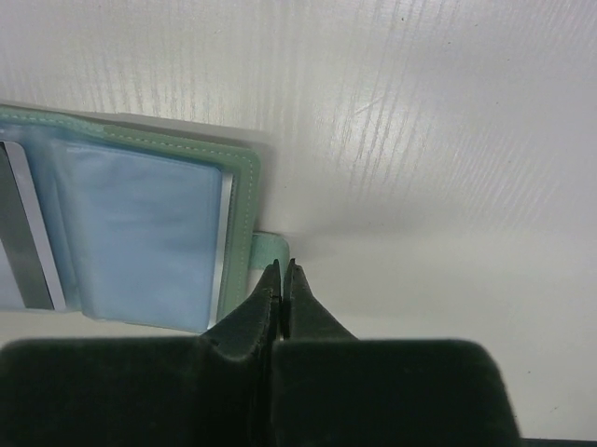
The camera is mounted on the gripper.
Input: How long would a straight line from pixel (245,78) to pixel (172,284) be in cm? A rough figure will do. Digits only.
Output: 10
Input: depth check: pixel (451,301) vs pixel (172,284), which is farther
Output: pixel (451,301)
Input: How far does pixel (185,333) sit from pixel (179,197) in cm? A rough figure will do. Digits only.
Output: 9
